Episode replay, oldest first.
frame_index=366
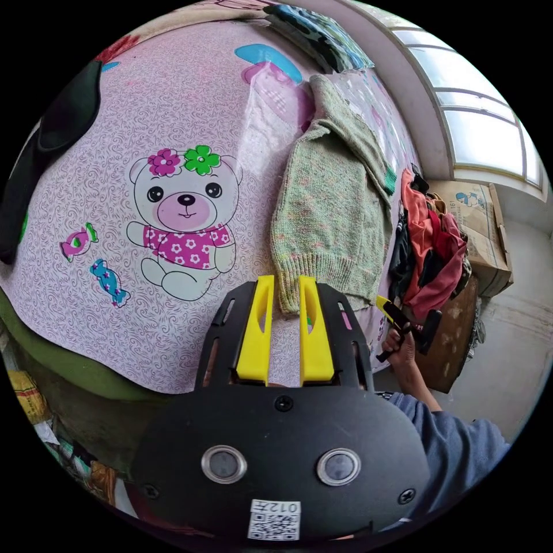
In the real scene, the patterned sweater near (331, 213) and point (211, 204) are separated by 18.4 cm, point to point.
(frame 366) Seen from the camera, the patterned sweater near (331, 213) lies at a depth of 24.3 cm.
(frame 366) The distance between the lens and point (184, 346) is 14.8 cm.
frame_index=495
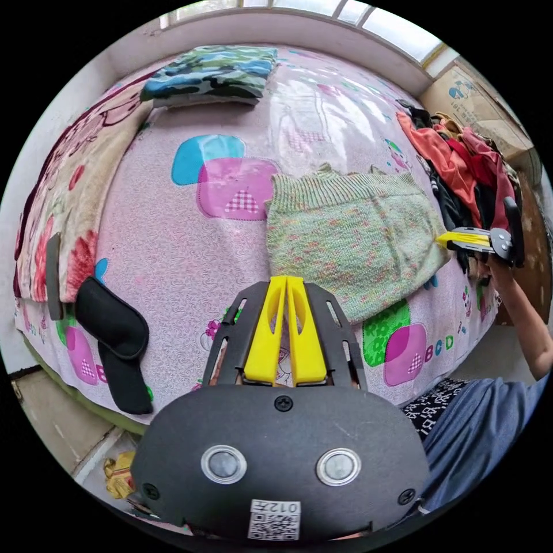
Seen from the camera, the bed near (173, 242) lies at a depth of 23.5 cm.
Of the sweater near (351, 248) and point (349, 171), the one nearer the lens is the sweater near (351, 248).
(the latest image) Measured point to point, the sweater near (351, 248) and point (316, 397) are 22.2 cm apart.
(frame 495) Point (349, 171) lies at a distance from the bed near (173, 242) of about 38.9 cm.
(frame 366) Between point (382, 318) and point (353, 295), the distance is 39.2 cm.
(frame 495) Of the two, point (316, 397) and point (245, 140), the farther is point (245, 140).
